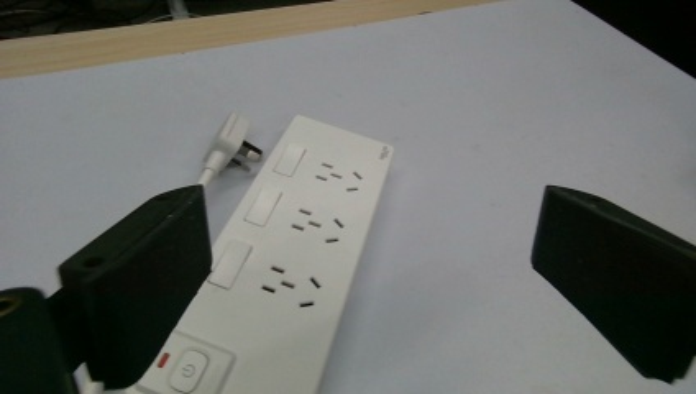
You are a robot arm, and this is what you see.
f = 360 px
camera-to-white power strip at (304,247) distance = 219 mm
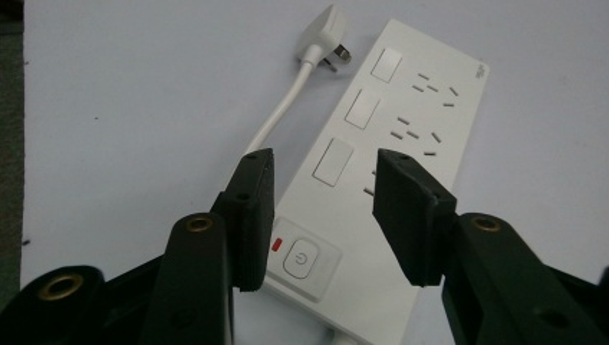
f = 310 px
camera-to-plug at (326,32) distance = 206 mm
